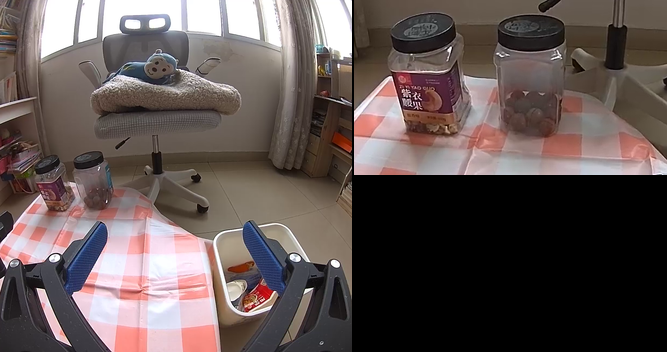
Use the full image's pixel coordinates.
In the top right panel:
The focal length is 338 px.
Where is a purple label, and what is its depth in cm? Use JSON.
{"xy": [429, 83], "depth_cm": 45.8}
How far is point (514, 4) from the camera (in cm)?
131.7
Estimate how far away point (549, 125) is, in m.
0.493
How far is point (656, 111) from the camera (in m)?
0.798
